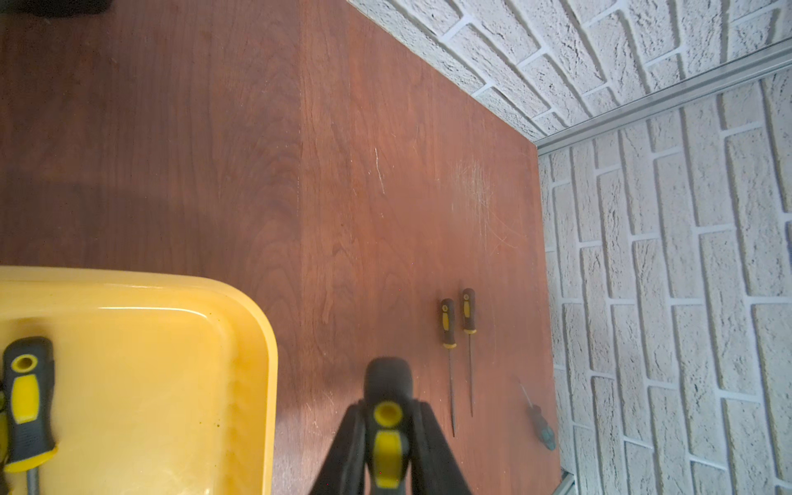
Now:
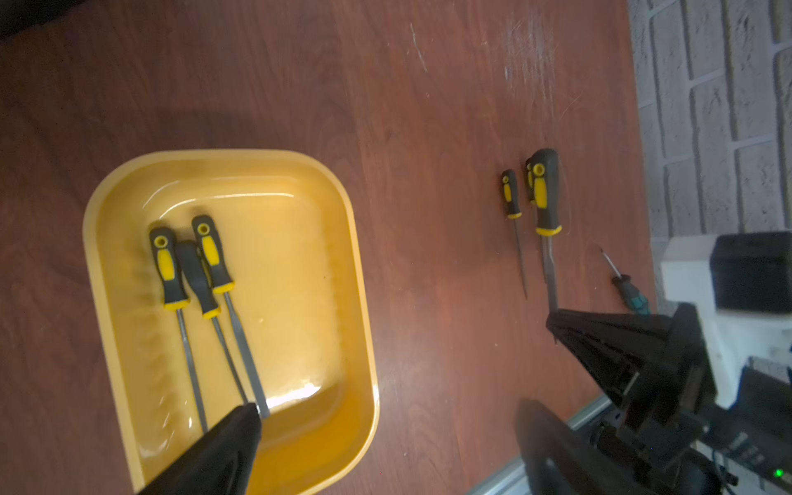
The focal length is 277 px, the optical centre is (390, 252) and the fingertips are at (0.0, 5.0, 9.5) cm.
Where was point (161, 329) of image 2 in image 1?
out of view
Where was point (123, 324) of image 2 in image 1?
out of view
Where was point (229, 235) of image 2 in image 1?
[80, 365]
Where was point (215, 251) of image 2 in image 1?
[34, 399]
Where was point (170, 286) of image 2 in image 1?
out of view
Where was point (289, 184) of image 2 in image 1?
[199, 301]
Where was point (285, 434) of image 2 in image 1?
out of view
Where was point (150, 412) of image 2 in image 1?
out of view
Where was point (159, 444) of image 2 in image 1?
out of view
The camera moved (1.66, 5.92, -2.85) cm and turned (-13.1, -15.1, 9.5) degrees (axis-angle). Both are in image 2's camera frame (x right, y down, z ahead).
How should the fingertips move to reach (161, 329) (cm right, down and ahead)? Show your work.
Same point in image 1: out of view, so can't triangulate
Estimated depth ≈ 22.1 cm
Right of the camera ≈ -18.4 cm
Down from the camera ≈ 5.7 cm
Offset = (right, down, depth) − fingertips = (-18.4, 5.7, 22.1) − (0.0, 5.0, 9.5) = (-18.4, 0.7, 12.6) cm
Between the fingers? no
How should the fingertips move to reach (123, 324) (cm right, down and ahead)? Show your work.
Same point in image 1: out of view, so can't triangulate
Estimated depth ≈ 17.7 cm
Right of the camera ≈ -17.2 cm
Down from the camera ≈ 4.3 cm
Offset = (right, down, depth) − fingertips = (-17.2, 4.3, 17.7) − (0.0, 5.0, 9.5) = (-17.2, -0.7, 8.2) cm
Between the fingers? no
